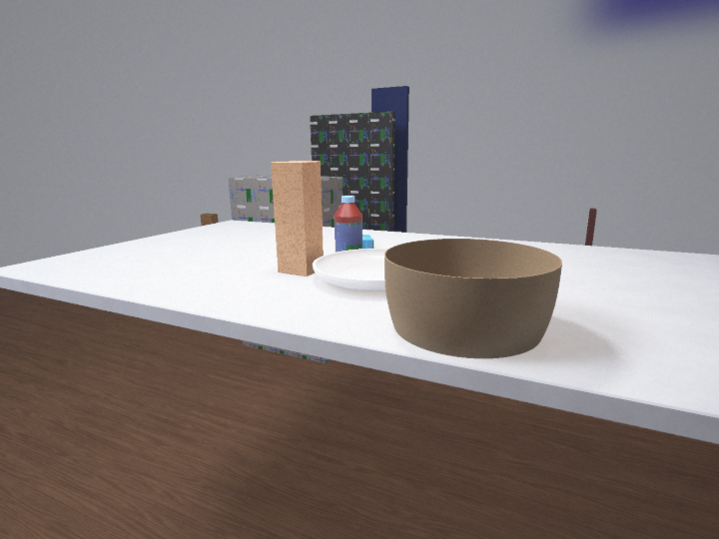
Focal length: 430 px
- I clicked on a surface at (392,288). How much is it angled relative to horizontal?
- 86 degrees
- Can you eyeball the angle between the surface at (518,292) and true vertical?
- 1 degree
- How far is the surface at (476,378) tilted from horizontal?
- 90 degrees
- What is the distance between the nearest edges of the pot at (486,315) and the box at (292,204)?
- 0.24 metres
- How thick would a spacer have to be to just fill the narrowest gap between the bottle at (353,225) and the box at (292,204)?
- 0.10 metres
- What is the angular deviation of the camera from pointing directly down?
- 75 degrees
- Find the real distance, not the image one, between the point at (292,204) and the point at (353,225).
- 0.19 metres
